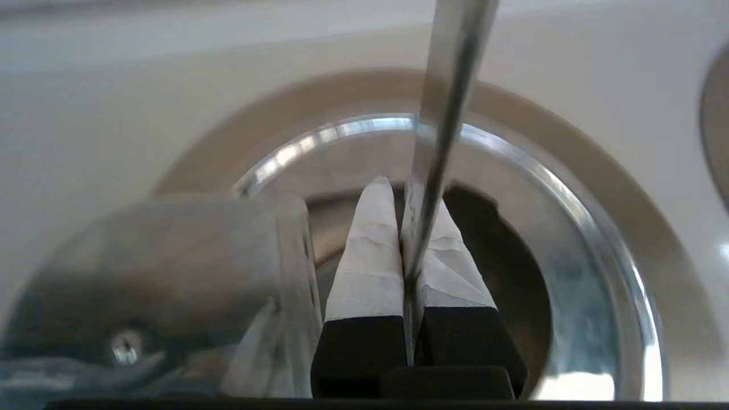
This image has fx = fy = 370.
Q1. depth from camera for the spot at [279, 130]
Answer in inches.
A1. Estimated at 9.3 inches.

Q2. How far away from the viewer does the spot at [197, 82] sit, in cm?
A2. 26.1 centimeters.

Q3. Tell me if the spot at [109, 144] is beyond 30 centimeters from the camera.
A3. No

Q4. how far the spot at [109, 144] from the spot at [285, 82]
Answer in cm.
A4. Approximately 12.1 centimeters.

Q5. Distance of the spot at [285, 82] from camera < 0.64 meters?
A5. Yes

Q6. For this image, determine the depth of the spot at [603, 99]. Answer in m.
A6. Depth: 0.270 meters.

